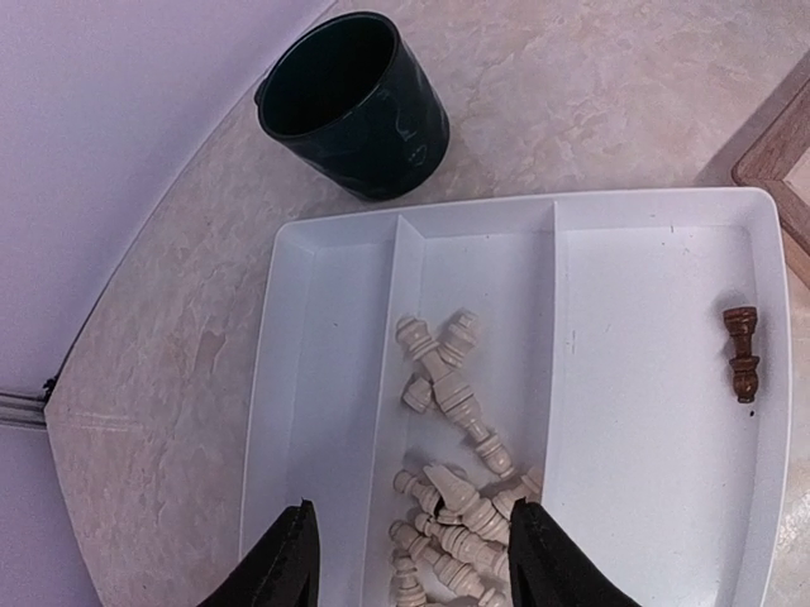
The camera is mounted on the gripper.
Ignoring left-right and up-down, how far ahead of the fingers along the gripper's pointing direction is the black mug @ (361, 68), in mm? about 224 millimeters
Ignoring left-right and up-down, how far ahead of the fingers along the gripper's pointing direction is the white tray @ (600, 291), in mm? about 123 millimeters
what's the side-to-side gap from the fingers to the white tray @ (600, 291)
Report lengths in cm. 9.4 centimeters to the right
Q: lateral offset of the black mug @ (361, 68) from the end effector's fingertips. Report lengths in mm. 28 millimeters to the left
